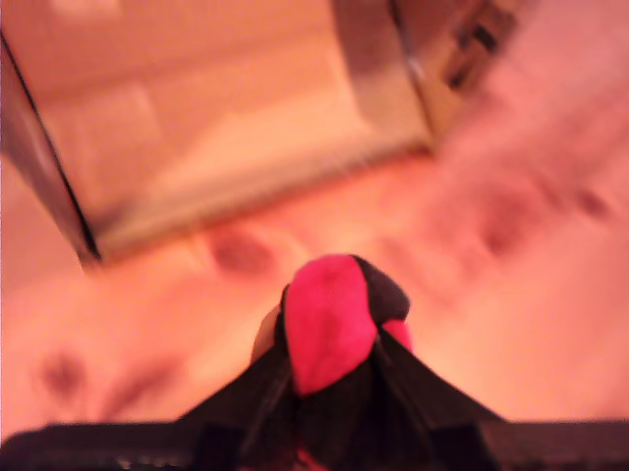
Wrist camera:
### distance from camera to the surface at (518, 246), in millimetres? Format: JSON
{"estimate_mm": 175}

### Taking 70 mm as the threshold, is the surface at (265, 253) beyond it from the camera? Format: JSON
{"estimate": true}

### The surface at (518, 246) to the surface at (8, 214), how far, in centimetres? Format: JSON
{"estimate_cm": 19.1}

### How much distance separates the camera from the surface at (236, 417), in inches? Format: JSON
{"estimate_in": 3.2}

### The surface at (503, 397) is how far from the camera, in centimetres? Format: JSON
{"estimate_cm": 14.8}

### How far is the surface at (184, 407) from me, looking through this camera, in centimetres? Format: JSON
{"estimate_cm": 13.7}

